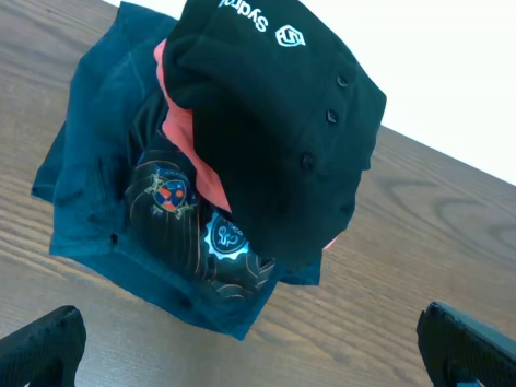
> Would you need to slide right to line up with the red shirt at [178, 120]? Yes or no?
No
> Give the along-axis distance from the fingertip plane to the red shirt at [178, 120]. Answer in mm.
That'd be 229 millimetres.
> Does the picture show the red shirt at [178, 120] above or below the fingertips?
In the picture, the red shirt at [178, 120] is above the fingertips.
